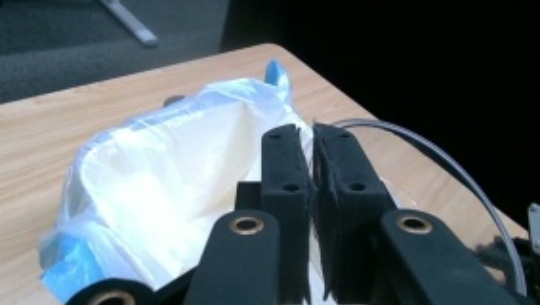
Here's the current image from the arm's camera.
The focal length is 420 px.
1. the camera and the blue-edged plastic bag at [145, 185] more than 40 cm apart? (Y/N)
N.
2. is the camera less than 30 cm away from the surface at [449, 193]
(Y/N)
N.
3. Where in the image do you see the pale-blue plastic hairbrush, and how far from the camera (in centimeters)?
The camera can't see the pale-blue plastic hairbrush from here.
